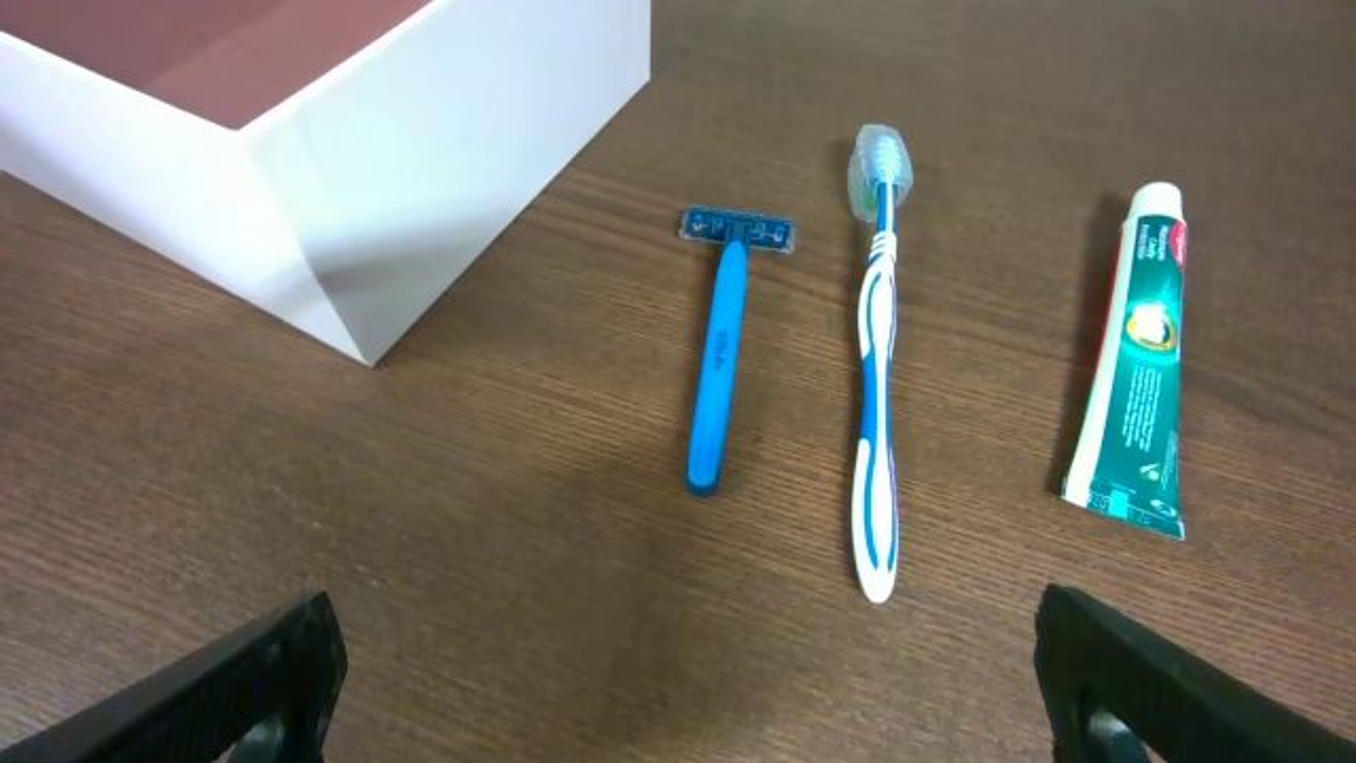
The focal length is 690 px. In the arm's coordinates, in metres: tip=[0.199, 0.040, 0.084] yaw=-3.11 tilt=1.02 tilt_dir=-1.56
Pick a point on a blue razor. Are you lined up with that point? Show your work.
Blue razor: pixel (746, 232)
Spot straight below the gripper: (655, 727)
Error right in the image ≈ 0.031 m
Error up in the image ≈ 0.168 m
Image right, in the arm's axes = (cos(yaw), sin(yaw)) = (cos(-3.11), sin(-3.11)) = (-1.000, -0.032)
Image up, in the arm's axes = (-sin(yaw), cos(yaw)) = (0.032, -1.000)
Move = error right × image right + error up × image up = 0.031 × (-1.000, -0.032) + 0.168 × (0.032, -1.000) = (-0.026, -0.169) m
Goal = tip + move = (0.199, 0.040) + (-0.026, -0.169) = (0.173, -0.129) m
Distance to move = √((-0.026)² + (-0.169)²) = 0.171 m
Lined up (within 0.02 m)? 0.171 ≥ 0.02, so no
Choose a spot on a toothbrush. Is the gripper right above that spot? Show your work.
Toothbrush: pixel (878, 170)
Spot straight below the gripper: (655, 727)
Error right in the image ≈ 0.081 m
Error up in the image ≈ 0.190 m
Image right, in the arm's axes = (cos(yaw), sin(yaw)) = (cos(-3.11), sin(-3.11)) = (-1.000, -0.032)
Image up, in the arm's axes = (-sin(yaw), cos(yaw)) = (0.032, -1.000)
Move = error right × image right + error up × image up = 0.081 × (-1.000, -0.032) + 0.190 × (0.032, -1.000) = (-0.075, -0.193) m
Goal = tip + move = (0.199, 0.040) + (-0.075, -0.193) = (0.124, -0.153) m
Distance to move = √((-0.075)² + (-0.193)²) = 0.207 m
Lined up (within 0.02 m)? 0.207 ≥ 0.02, so no
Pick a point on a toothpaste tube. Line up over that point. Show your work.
Toothpaste tube: pixel (1123, 469)
Spot straight below the gripper: (655, 727)
Error right in the image ≈ 0.142 m
Error up in the image ≈ 0.071 m
Image right, in the arm's axes = (cos(yaw), sin(yaw)) = (cos(-3.11), sin(-3.11)) = (-1.000, -0.032)
Image up, in the arm's axes = (-sin(yaw), cos(yaw)) = (0.032, -1.000)
Move = error right × image right + error up × image up = 0.142 × (-1.000, -0.032) + 0.071 × (0.032, -1.000) = (-0.140, -0.076) m
Goal = tip + move = (0.199, 0.040) + (-0.140, -0.076) = (0.059, -0.036) m
Distance to move = √((-0.140)² + (-0.076)²) = 0.159 m
Lined up to begin with (within 0.02 m)? 0.159 ≥ 0.02, so no
